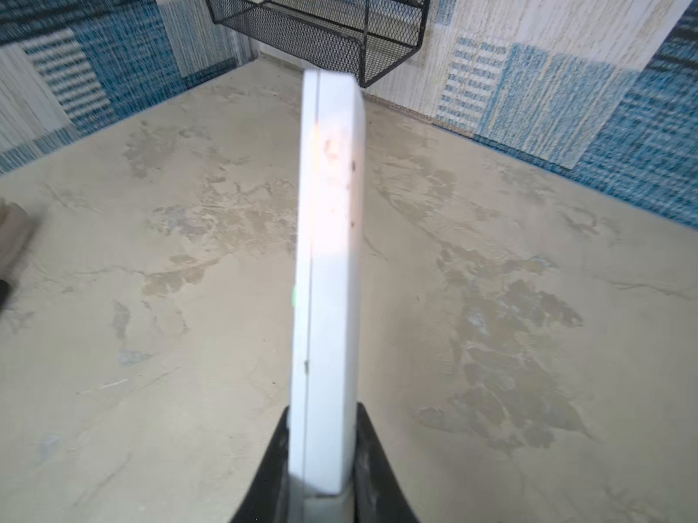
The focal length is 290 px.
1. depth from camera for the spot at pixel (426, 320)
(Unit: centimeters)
26.7 cm
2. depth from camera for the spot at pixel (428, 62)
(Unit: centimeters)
44.3 cm
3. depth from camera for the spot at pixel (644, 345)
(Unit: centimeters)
26.7 cm
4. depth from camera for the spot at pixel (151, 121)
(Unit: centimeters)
43.8 cm
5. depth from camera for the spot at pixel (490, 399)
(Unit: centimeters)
23.4 cm
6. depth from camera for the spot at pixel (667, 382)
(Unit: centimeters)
25.1 cm
